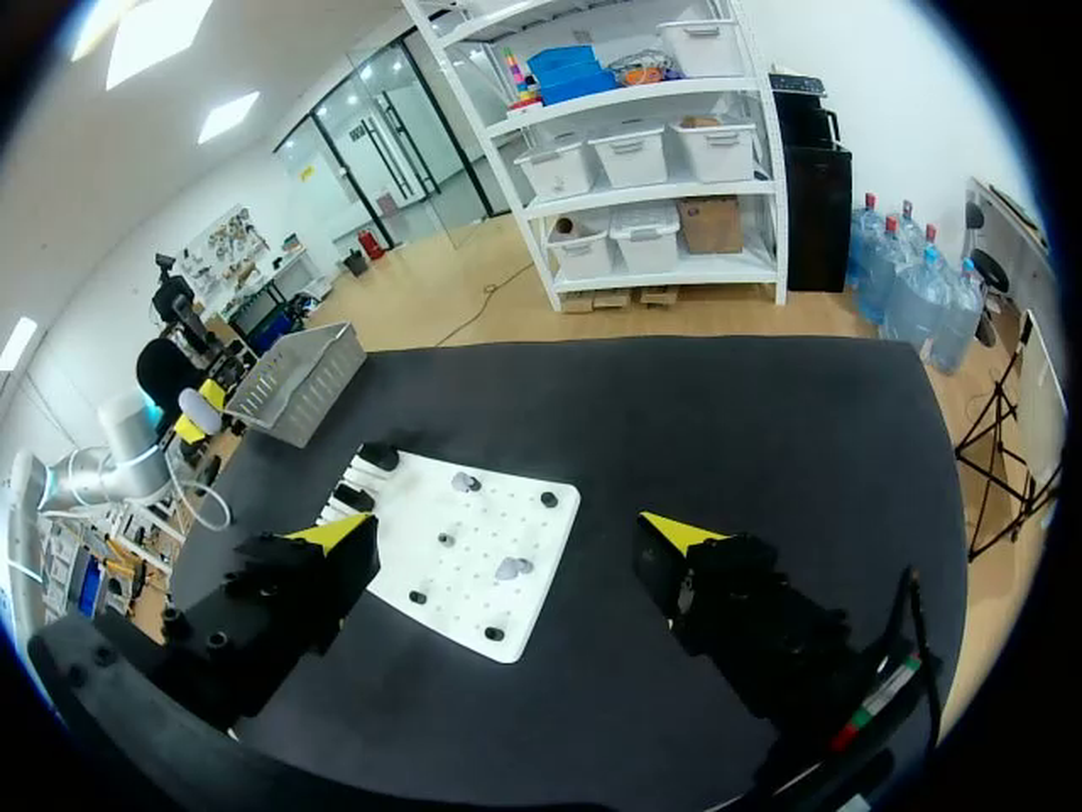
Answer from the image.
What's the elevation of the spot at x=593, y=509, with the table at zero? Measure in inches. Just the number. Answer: 0.0
